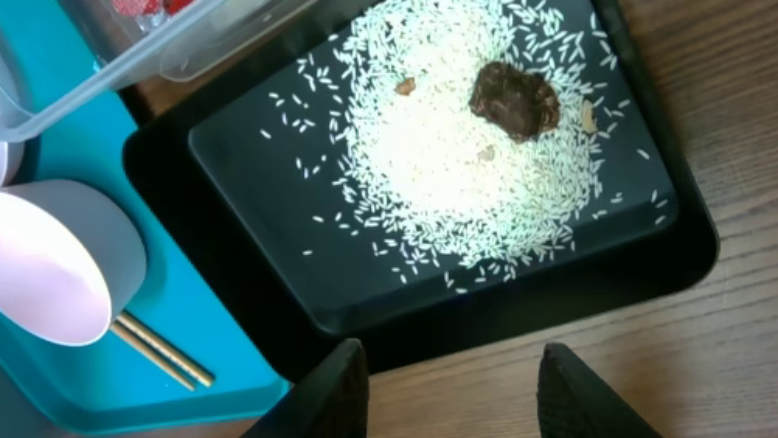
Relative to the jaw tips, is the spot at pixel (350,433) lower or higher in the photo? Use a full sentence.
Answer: The spot at pixel (350,433) is lower in the photo.
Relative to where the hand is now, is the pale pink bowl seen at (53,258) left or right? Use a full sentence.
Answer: To center on the pale pink bowl seen at (53,258), the arm must translate left.
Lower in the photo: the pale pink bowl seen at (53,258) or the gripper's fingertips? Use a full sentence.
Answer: The gripper's fingertips are lower in the photo.
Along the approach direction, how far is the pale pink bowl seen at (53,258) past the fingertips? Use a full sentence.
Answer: The approach depth from the fingertips to the pale pink bowl seen at (53,258) is about 21.8 centimeters.
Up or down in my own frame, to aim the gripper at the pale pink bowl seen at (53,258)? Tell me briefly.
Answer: It's down.
